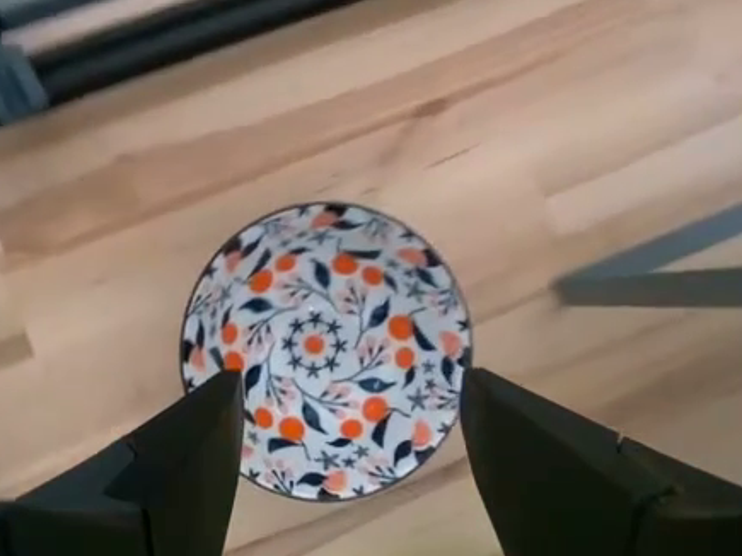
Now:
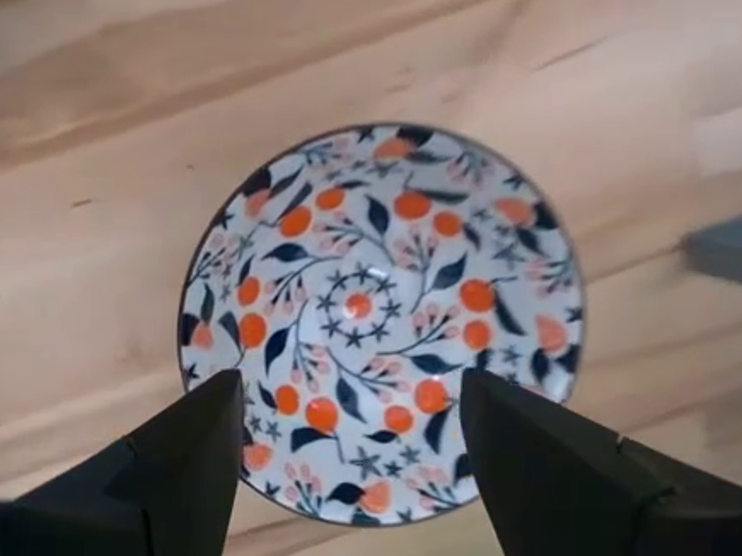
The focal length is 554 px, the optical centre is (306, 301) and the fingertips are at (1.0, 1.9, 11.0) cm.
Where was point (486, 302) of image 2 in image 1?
[408, 331]
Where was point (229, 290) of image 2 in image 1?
[215, 329]
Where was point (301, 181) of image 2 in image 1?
[262, 247]
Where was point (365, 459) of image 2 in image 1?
[327, 458]
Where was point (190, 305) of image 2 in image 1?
[188, 333]
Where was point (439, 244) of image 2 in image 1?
[368, 292]
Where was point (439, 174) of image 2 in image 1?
[359, 237]
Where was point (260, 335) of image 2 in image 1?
[240, 368]
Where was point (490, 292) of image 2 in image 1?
[409, 323]
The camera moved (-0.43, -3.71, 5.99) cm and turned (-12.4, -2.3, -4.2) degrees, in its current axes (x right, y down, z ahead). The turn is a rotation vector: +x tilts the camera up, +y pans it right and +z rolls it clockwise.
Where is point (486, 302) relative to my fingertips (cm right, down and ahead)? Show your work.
Match in image 1: (408, 331)
Lens distortion: small
Without the rotation = (408, 331) rotated by (12.4, 2.3, 4.2) degrees = (434, 219)
Parallax in y = 219 − 302 = -83 px
Pixels from centre = 219 − 301 = -82 px
Depth = (focal length × move down − pixels from centre × move ahead) / parallax = (554 × (-3.71) − (-82) × 5.99) / (-83) = (-2055.34 − (-491.18)) / (-83) = -1564.16 / (-83) = 18.8 cm
Right of the camera = (x − centre x) × depth / focal length = (486 − 306) × 18.8 / 554 = 6.1 cm
Down from the camera = (y − centre y) × depth / focal length = (302 − 301) × 18.8 / 554 = 0.0 cm
From the fingertips = (right, down, depth) − fingertips = (6.1, 0.0, 18.8) − (1.0, 1.9, 11.0) = (5.1, -1.9, 7.8) cm
Is that point where the fingertips would close? no
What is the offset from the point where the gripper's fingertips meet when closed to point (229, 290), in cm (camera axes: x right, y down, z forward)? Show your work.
Match in image 1: (215, 329)
Lens distortion: small
Without the rotation = (215, 329) rotated by (12.4, 2.3, 4.2) degrees = (239, 202)
Parallax in y = 202 − 290 = -88 px
Pixels from centre = 202 − 301 = -99 px
Depth = (focal length × move down − pixels from centre × move ahead) / parallax = (554 × (-3.71) − (-99) × 5.99) / (-88) = (-2055.34 − (-593.01)) / (-88) = -1462.33 / (-88) = 16.6 cm
Right of the camera = (x − centre x) × depth / focal length = (229 − 306) × 16.6 / 554 = -2.3 cm
Down from the camera = (y − centre y) × depth / focal length = (290 − 301) × 16.6 / 554 = -0.3 cm
From the fingertips = (right, down, depth) − fingertips = (-2.3, -0.3, 16.6) − (1.0, 1.9, 11.0) = (-3.3, -2.2, 5.6) cm
Is that point where the fingertips would close? no
